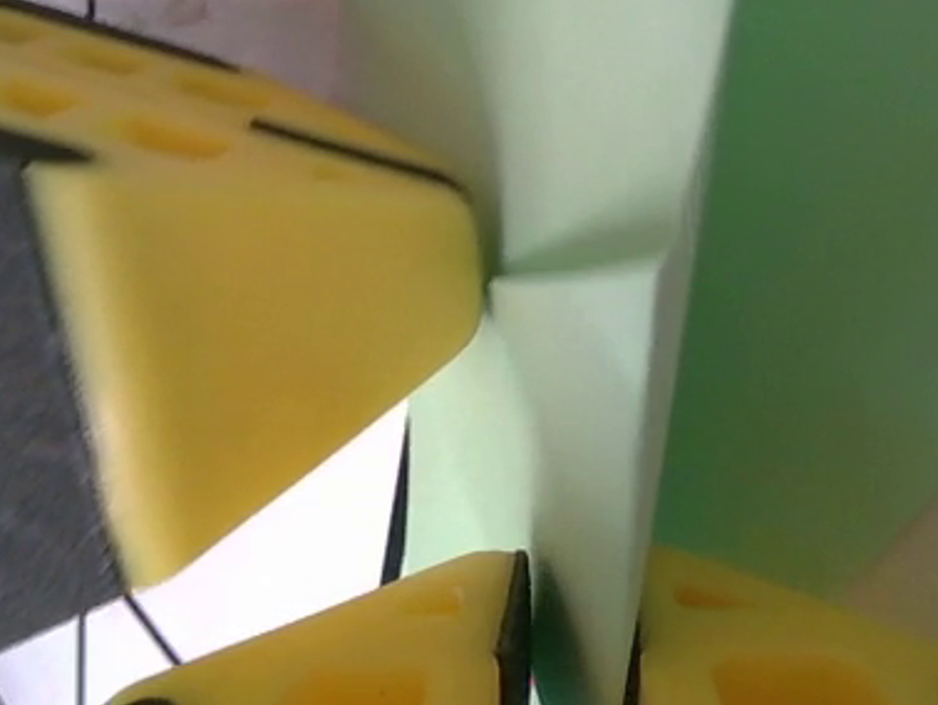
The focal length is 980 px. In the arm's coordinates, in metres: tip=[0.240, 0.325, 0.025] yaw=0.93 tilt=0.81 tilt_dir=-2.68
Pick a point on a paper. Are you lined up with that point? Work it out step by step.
Paper: at (748, 6)
Spot straight below the gripper: (569, 600)
Gap right in the picture ≈ 0.014 m
Gap up in the picture ≈ 0.054 m
Picture right, in the arm's axes = (cos(yaw), sin(yaw)) = (cos(0.93), sin(0.93)) = (0.598, 0.802)
Picture up, in the arm's axes = (-sin(yaw), cos(yaw)) = (-0.802, 0.598)
Move = gap right × picture right + gap up × picture up = 0.014 × (0.598, 0.802) + 0.054 × (-0.802, 0.598) = (-0.035, 0.044) m
Target = tip + move = (0.240, 0.325) + (-0.035, 0.044) = (0.205, 0.369) m
Length of the move = √((-0.035)² + 0.044²) = 0.056 m
Lined up (within 0.02 m)? 0.056 ≥ 0.02, so no
